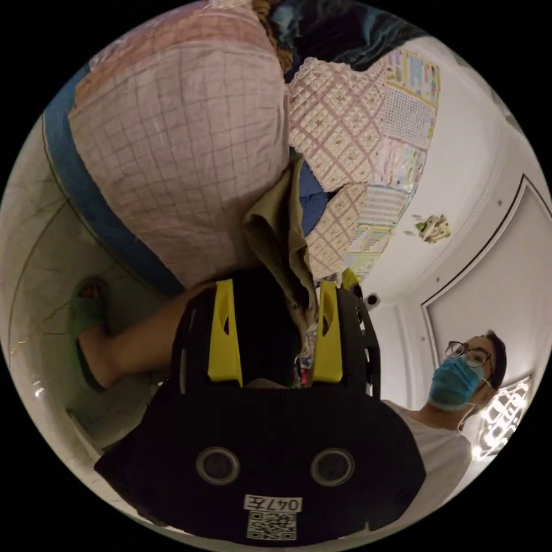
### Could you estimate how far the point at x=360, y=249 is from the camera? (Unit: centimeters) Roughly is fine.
404 centimeters

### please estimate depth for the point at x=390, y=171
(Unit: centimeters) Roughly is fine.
220 centimeters

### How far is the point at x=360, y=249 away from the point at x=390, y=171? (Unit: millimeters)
2202 millimeters

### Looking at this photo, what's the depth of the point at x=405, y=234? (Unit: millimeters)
3379 millimeters

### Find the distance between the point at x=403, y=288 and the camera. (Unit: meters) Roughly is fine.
5.55 meters

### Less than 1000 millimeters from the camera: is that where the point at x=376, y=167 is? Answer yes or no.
no

